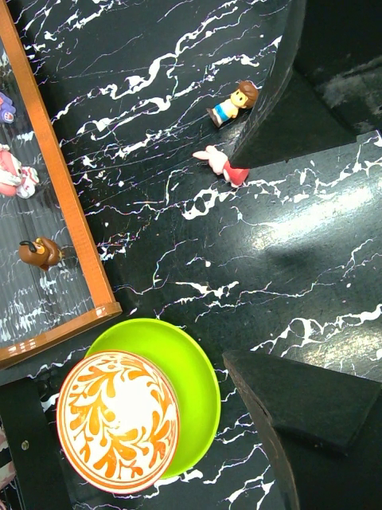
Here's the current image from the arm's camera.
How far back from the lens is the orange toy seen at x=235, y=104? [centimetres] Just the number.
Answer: 30.8
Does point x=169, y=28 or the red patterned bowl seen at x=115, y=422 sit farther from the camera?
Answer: point x=169, y=28
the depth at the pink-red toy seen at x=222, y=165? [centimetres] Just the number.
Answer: 30.5
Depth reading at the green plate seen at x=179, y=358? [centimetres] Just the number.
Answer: 31.0
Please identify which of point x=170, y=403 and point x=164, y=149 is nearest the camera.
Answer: point x=170, y=403
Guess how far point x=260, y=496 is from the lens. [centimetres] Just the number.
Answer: 28.1
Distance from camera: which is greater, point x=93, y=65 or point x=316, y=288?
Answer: point x=93, y=65
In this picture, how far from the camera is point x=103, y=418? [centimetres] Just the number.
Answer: 29.9
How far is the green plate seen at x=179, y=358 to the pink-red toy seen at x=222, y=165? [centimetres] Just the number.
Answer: 19.6
